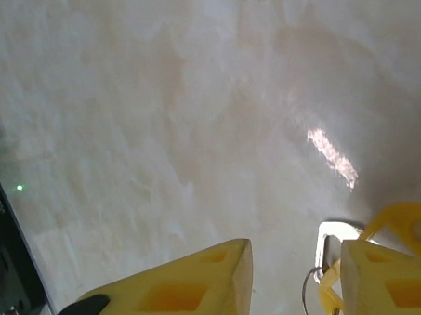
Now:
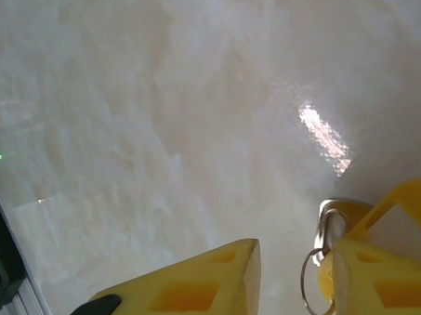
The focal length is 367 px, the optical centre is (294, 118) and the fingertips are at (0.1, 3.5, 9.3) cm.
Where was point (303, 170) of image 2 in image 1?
[303, 195]
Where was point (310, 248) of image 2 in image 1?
[311, 266]
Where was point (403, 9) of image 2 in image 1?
[383, 56]
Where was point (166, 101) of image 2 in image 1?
[179, 135]
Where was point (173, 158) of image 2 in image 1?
[186, 187]
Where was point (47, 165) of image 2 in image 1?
[68, 195]
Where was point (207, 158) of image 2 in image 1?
[217, 186]
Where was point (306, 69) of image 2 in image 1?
[302, 106]
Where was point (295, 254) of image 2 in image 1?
[297, 272]
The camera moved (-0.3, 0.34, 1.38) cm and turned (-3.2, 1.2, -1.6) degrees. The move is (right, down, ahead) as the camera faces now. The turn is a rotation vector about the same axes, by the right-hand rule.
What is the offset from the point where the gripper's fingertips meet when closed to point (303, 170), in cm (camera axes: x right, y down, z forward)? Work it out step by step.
Match in image 1: (303, 195)
Lens distortion: small
Without the rotation = (303, 195) rotated by (3.2, -1.2, 1.6) degrees = (293, 174)
Parallax in x = 293 - 303 = -10 px
Pixels from centre = 293 - 294 = -1 px
Depth = (focal length * move right - pixels from centre * move ahead) / parallax = (367 * (-0.3) - (-1) * 1.38) / (-10) = (-110.1 - (-1.38)) / (-10) = -108.72 / (-10) = 10.9 cm
Right of the camera = (x - centre x) * depth / focal length = (303 - 294) * 10.9 / 367 = 0.3 cm
Down from the camera = (y - centre y) * depth / focal length = (170 - 118) * 10.9 / 367 = 1.5 cm
Offset = (right, down, depth) - fingertips = (0.3, 1.5, 10.9) - (0.1, 3.5, 9.3) = (0.2, -2.0, 1.6) cm
Would closing now pinch that exact spot? no
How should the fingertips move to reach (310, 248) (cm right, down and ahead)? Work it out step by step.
Match in image 1: (311, 266)
Lens distortion: small
Without the rotation = (311, 266) rotated by (3.2, -1.2, 1.6) degrees = (299, 243)
Parallax in x = 299 - 310 = -11 px
Pixels from centre = 299 - 294 = 5 px
Depth = (focal length * move right - pixels from centre * move ahead) / parallax = (367 * (-0.3) - 5 * 1.38) / (-11) = (-110.1 - 6.9) / (-11) = -117 / (-11) = 10.6 cm
Right of the camera = (x - centre x) * depth / focal length = (310 - 294) * 10.6 / 367 = 0.5 cm
Down from the camera = (y - centre y) * depth / focal length = (248 - 118) * 10.6 / 367 = 3.8 cm
Offset = (right, down, depth) - fingertips = (0.5, 3.8, 10.6) - (0.1, 3.5, 9.3) = (0.4, 0.3, 1.3) cm
Would closing now pinch that exact spot? maybe
